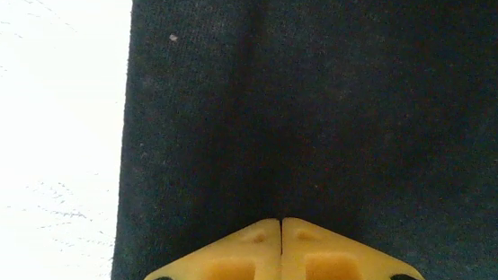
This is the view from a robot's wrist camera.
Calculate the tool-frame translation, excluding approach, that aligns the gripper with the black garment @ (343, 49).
0.6 inches right and 1.9 inches up

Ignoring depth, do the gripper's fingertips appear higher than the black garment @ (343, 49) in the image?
No

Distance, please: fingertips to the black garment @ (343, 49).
About 2.0 inches

